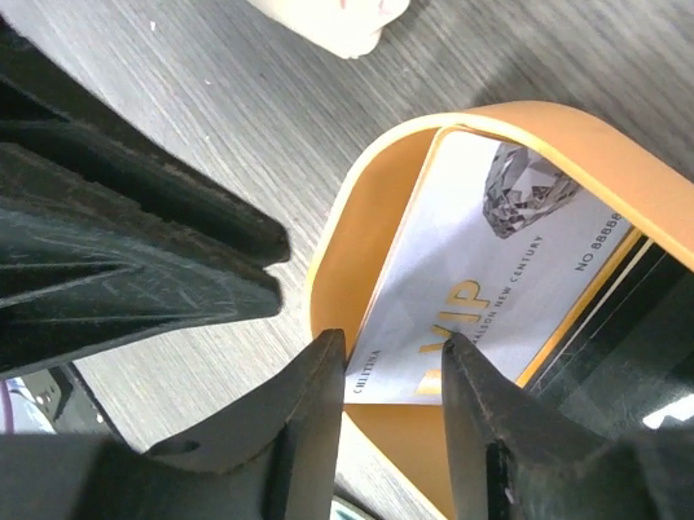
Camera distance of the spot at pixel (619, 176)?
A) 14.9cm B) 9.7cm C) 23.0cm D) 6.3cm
B
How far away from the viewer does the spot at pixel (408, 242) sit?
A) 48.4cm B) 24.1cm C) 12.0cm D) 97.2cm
C
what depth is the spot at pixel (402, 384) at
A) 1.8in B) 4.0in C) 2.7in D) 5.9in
D
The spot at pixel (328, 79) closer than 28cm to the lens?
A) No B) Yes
B
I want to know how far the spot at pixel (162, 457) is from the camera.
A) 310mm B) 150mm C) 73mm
C
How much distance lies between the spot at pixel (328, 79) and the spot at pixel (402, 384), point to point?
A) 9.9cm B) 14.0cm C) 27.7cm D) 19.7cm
A
